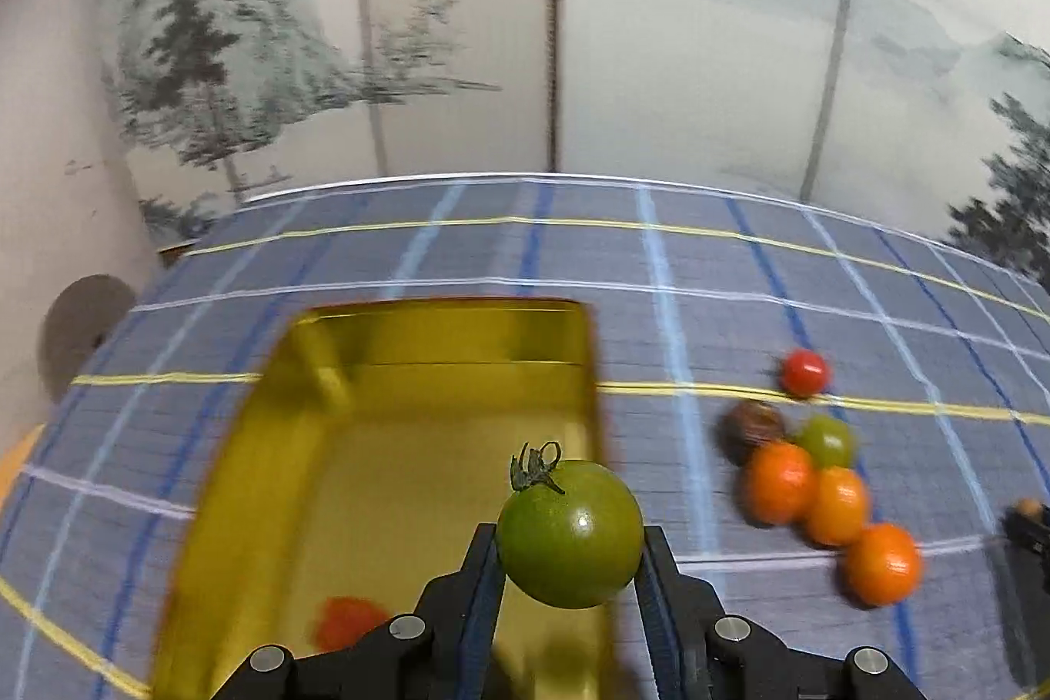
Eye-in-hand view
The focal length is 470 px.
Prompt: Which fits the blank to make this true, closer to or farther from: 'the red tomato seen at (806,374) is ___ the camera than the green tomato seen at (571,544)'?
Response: farther from

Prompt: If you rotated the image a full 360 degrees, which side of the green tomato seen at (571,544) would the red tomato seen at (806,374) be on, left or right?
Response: right

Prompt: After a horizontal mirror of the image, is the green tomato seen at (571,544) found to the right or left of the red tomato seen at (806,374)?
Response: right

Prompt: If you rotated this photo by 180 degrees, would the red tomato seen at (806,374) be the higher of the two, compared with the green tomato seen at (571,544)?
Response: no

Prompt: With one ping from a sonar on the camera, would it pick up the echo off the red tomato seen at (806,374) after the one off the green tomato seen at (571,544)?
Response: yes

